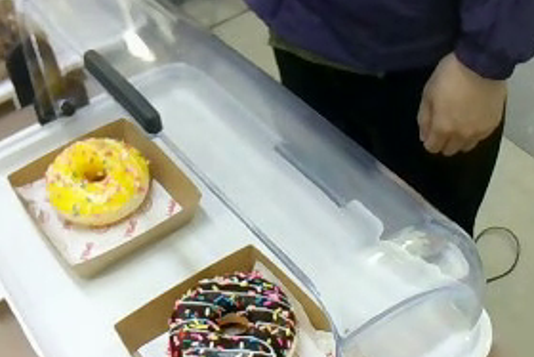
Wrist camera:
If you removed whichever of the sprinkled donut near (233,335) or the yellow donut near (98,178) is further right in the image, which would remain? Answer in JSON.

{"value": "the yellow donut"}

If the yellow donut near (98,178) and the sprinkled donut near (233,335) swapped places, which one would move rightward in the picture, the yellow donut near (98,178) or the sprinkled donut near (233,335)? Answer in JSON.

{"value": "the yellow donut"}

